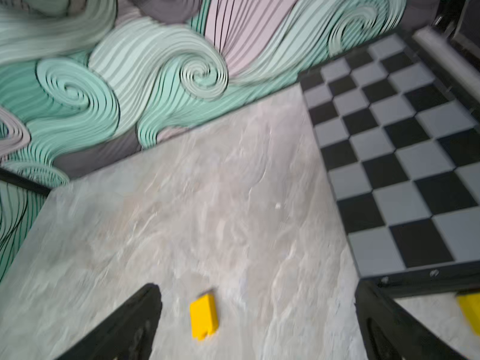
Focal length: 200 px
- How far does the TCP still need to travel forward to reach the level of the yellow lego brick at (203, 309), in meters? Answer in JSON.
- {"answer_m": 0.108}
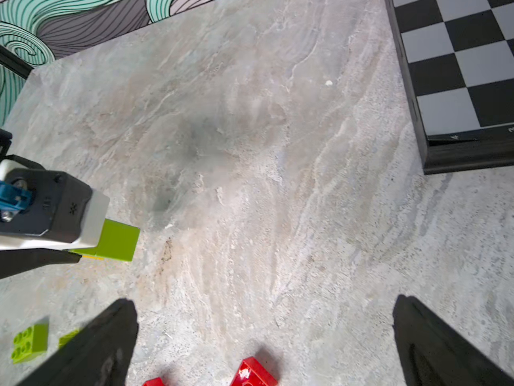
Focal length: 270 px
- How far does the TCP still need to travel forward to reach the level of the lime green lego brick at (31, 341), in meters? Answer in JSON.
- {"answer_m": 0.141}
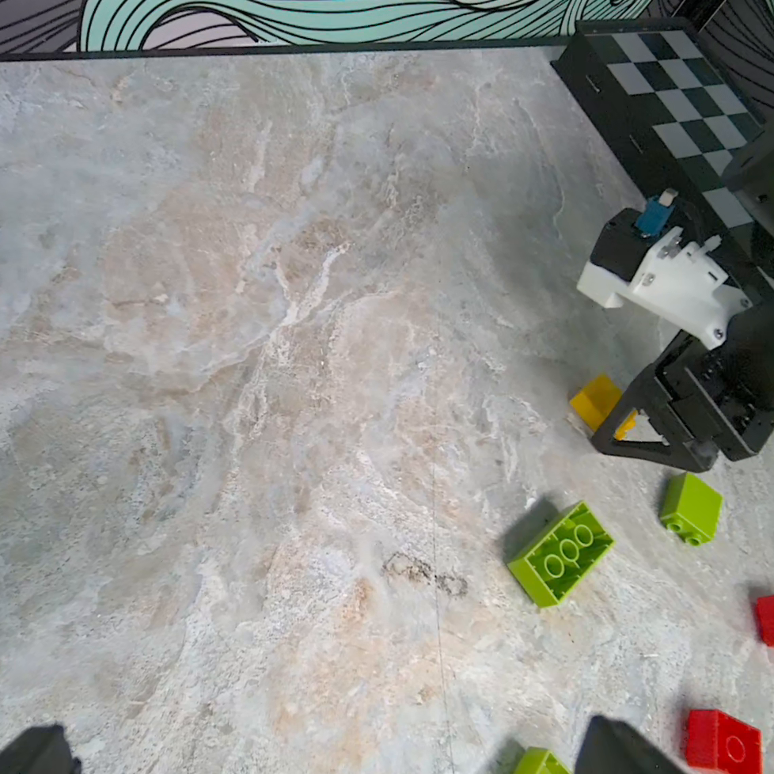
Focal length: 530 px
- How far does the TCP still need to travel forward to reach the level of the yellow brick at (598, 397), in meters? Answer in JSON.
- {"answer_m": 0.307}
